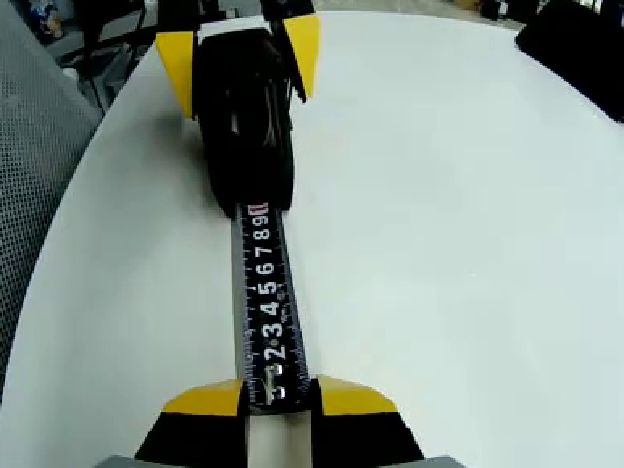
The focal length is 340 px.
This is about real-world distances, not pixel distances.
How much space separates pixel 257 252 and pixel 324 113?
0.142m

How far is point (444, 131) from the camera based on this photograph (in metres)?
0.240

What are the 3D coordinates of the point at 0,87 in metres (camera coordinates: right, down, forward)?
(-0.228, -0.109, 0.157)

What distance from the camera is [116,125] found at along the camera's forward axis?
0.252 metres

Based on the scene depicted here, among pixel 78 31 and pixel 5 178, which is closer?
pixel 5 178

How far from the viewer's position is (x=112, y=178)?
0.205 m

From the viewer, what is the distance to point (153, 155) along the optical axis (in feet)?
0.724

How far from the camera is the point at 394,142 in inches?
8.95

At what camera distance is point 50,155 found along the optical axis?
0.690 ft

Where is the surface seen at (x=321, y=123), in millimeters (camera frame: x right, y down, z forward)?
(8, -80, 241)

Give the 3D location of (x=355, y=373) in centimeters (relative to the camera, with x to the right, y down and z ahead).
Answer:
(1.9, 5.6, 12.9)

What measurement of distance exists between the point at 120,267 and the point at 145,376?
0.211 ft

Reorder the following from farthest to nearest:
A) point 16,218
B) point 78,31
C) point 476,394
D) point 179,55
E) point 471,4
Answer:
point 471,4 → point 78,31 → point 16,218 → point 179,55 → point 476,394

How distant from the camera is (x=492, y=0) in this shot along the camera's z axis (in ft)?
10.024

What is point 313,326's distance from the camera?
0.469ft

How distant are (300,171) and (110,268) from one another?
0.407 ft

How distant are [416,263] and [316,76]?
0.693 ft

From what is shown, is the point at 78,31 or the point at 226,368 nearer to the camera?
the point at 226,368

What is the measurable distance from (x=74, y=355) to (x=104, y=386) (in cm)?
2.4

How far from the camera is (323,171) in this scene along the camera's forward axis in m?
0.206

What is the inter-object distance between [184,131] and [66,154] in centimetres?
10.9

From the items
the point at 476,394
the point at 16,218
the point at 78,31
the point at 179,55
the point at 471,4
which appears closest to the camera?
the point at 476,394
